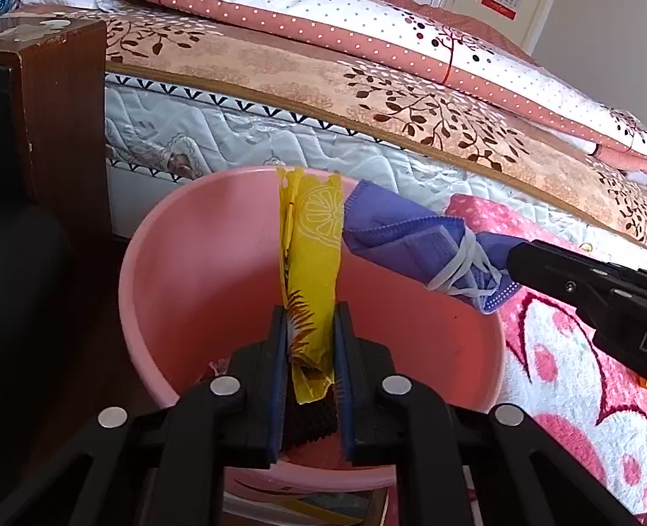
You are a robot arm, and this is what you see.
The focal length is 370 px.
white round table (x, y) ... Can't see any white round table
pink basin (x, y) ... column 189, row 269
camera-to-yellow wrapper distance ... 129 millimeters
